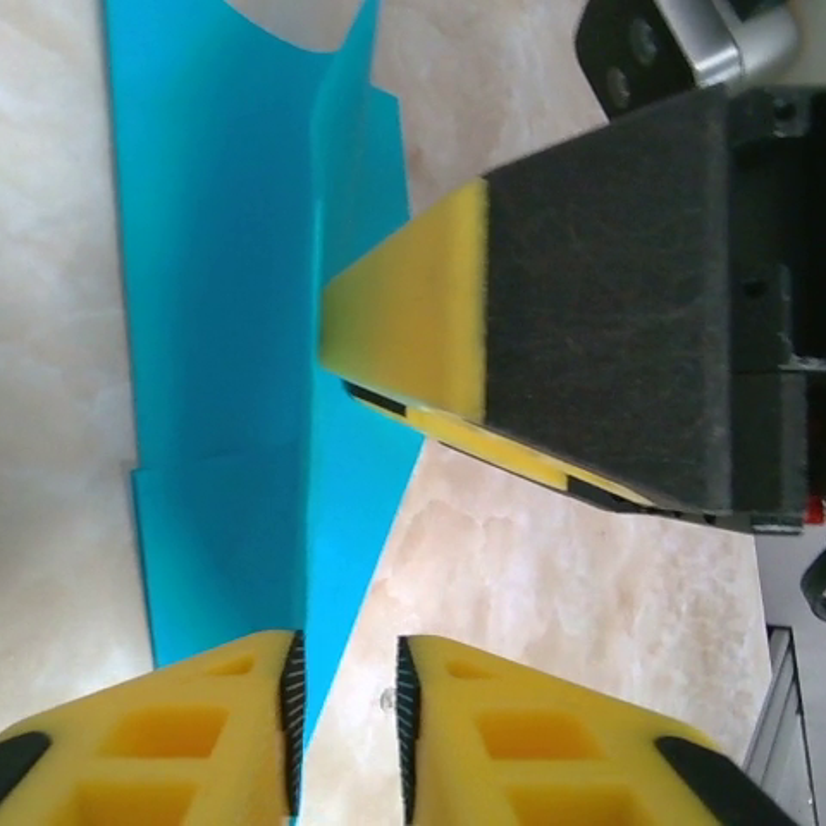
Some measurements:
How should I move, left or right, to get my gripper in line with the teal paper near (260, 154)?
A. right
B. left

B

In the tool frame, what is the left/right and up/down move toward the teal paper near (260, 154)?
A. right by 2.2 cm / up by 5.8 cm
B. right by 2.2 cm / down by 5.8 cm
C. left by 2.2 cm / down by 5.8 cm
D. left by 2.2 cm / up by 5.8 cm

D

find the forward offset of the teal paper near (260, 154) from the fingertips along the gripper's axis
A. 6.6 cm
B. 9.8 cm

B

